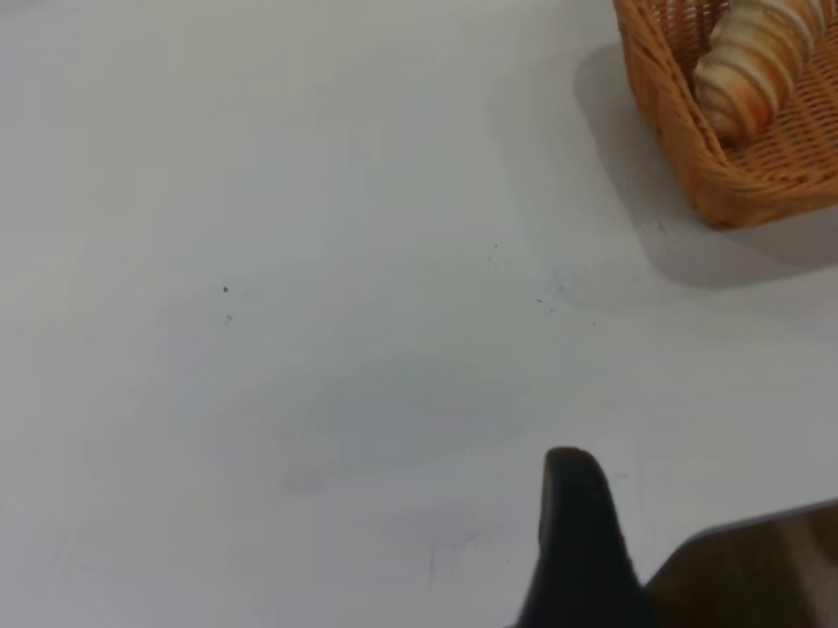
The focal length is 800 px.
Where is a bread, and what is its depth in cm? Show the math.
Position in the image: (764, 42)
Endpoints: (713, 33), (797, 80)
Apparent size = sqrt((797 - 713)^2 + (80 - 33)^2) = 96 px
Real size ≈ 5.8 cm
Distance = focal length * real size / apparent size = 800 * 5.8 / 96 = 48.3 cm
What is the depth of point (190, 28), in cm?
60.3
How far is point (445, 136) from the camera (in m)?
0.544
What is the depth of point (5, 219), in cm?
53.4
